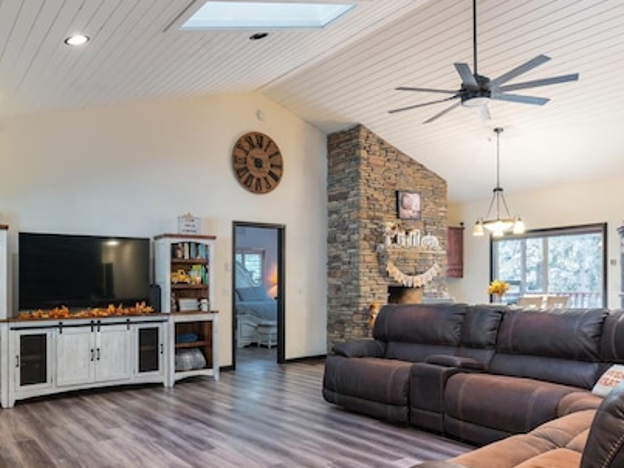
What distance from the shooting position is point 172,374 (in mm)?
6051

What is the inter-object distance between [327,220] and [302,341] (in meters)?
1.90

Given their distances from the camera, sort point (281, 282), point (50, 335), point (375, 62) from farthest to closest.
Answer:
point (281, 282), point (375, 62), point (50, 335)

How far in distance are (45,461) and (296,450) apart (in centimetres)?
175

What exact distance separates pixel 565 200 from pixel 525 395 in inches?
231

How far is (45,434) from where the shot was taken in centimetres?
408

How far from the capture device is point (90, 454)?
12.0 ft

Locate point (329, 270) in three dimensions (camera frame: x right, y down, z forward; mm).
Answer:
(237, 563, 8416)

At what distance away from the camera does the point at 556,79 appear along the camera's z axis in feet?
14.3

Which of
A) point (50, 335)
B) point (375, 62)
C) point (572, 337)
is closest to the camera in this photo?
point (572, 337)

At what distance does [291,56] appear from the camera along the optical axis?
585cm

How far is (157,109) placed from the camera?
21.8ft

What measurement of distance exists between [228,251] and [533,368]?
13.5 ft

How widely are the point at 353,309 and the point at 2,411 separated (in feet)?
15.5

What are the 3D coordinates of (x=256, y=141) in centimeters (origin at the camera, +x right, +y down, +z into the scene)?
(-81, -130, 763)

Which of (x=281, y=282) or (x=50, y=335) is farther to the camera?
(x=281, y=282)

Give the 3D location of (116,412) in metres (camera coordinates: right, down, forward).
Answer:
(-1.81, 1.66, 4.81)

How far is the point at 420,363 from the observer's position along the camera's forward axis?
4699 mm

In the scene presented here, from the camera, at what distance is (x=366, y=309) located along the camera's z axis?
787 cm

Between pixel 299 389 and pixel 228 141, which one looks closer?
pixel 299 389

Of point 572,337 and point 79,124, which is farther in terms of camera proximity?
point 79,124

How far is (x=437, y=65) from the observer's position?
6.26 meters

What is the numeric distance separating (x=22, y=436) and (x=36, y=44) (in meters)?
2.98
